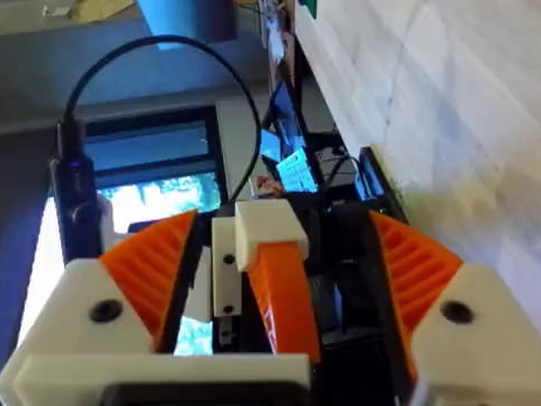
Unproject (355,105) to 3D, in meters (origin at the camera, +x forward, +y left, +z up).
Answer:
(0.537, -0.111, 0.128)

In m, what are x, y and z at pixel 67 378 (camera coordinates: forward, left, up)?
(0.096, 0.047, -0.041)

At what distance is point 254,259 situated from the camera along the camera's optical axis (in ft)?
0.68

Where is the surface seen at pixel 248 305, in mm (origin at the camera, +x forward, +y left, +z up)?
(281, 15, -69)

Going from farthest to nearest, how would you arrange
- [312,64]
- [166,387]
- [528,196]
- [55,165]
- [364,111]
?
[312,64] → [364,111] → [55,165] → [528,196] → [166,387]

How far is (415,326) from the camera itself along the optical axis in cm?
11.5

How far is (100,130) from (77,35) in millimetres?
649

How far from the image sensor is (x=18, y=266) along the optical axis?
2241mm

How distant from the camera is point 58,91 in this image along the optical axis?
257.4cm

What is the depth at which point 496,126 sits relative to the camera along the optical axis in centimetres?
26.5

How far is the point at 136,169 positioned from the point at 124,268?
272.0 cm

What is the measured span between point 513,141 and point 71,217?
30.2cm

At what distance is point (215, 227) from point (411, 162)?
229 millimetres

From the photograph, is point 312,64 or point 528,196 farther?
point 312,64

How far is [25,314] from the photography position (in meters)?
2.12

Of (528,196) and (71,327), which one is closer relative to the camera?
(71,327)

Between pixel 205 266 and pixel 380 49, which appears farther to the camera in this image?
pixel 380 49

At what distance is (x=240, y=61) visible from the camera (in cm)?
251.0

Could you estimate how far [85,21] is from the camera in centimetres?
222.6

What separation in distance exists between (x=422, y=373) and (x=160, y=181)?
8.970 feet

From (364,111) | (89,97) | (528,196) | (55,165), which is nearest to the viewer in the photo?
(528,196)

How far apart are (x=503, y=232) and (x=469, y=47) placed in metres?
0.13

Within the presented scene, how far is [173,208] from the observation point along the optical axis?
2679 mm
